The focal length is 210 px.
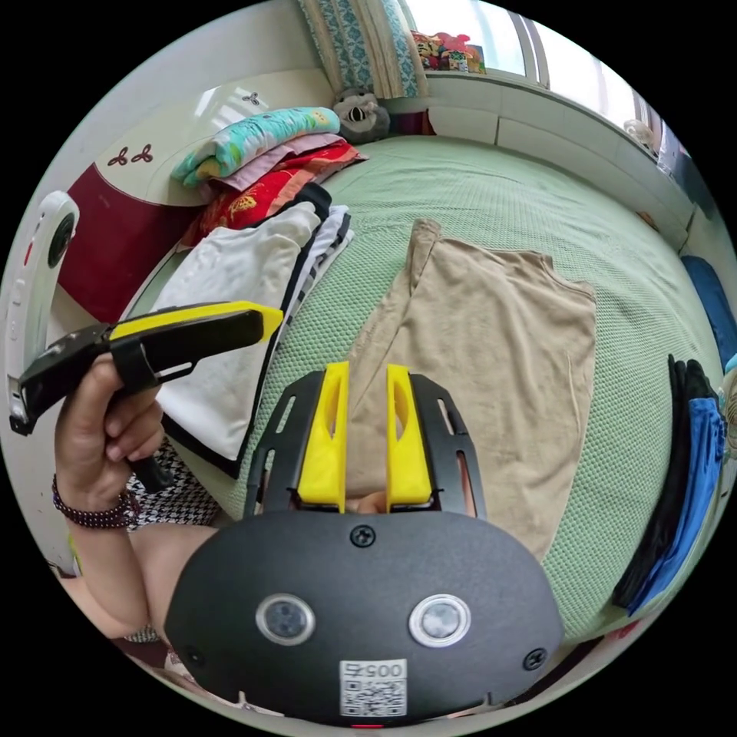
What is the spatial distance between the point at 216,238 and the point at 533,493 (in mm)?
684

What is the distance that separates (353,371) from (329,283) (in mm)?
181

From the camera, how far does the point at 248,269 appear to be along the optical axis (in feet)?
0.916

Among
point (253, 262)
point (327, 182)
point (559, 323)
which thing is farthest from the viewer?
point (327, 182)

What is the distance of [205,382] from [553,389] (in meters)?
0.489

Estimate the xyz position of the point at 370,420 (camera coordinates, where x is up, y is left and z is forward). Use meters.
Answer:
(-0.056, 0.001, 0.251)

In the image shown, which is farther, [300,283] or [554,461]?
[300,283]

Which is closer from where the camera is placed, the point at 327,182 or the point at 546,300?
the point at 546,300

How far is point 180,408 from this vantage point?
0.254m

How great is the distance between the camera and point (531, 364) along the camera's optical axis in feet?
0.765

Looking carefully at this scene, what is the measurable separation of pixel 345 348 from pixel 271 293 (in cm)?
12.5

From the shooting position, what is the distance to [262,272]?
9.91 inches

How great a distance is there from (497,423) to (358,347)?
0.663ft

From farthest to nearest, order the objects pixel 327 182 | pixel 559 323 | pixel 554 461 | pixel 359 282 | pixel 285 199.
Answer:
pixel 327 182 > pixel 285 199 > pixel 359 282 > pixel 559 323 > pixel 554 461

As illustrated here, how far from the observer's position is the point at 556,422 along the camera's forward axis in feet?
0.674

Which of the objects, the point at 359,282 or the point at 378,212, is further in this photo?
the point at 378,212

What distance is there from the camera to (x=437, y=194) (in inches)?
17.59

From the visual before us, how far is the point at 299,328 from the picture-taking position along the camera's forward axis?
33.2 centimetres

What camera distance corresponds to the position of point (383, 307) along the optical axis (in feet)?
1.005

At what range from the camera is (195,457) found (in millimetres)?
316

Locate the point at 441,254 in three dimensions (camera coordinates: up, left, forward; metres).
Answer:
(0.184, -0.109, 0.294)

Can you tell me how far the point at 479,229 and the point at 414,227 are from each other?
0.177 meters

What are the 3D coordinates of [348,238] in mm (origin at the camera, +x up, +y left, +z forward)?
(277, 48, 391)
